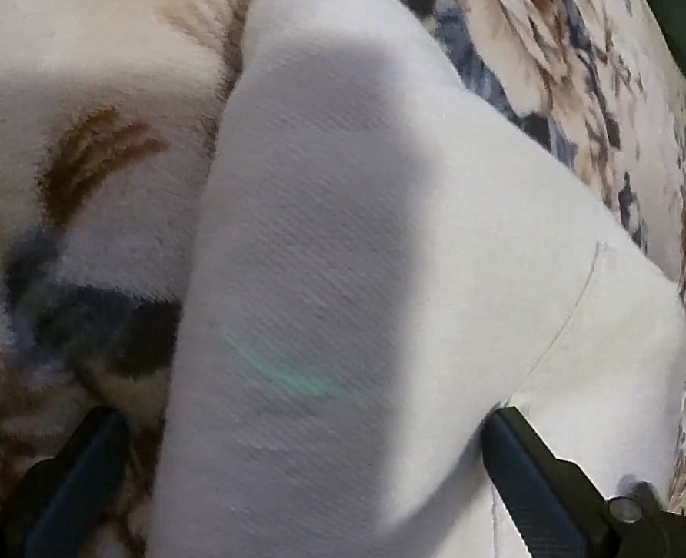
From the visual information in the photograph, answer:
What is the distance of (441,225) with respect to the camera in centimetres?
9.3

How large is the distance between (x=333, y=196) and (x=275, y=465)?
5.0 cm

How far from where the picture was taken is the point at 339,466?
0.084 m

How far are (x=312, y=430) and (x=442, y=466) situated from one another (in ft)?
0.119

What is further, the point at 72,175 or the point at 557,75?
the point at 557,75

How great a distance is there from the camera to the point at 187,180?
0.320 ft

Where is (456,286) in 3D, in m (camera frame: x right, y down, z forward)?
(0.024, 0.002, 0.097)

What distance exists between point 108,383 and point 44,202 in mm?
39

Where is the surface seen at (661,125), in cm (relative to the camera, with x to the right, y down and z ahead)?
(31.8, -14.9, 37.0)

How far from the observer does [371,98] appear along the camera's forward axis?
8.7 cm

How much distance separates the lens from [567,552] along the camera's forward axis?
0.221ft

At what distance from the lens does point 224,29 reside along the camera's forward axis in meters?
0.101

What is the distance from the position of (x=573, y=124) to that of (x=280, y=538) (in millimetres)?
237

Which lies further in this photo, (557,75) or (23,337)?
(557,75)

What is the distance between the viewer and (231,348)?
83mm

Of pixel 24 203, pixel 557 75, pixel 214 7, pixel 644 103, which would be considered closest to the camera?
pixel 24 203

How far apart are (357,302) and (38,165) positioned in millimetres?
68

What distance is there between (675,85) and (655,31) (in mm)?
78

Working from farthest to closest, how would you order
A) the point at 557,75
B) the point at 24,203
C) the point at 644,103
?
the point at 644,103 → the point at 557,75 → the point at 24,203

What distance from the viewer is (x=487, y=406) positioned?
0.368 ft

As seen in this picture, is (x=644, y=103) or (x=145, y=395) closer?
(x=145, y=395)

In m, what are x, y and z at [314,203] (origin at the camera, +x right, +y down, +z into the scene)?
(-0.005, -0.014, 0.085)

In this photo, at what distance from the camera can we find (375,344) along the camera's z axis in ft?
0.286
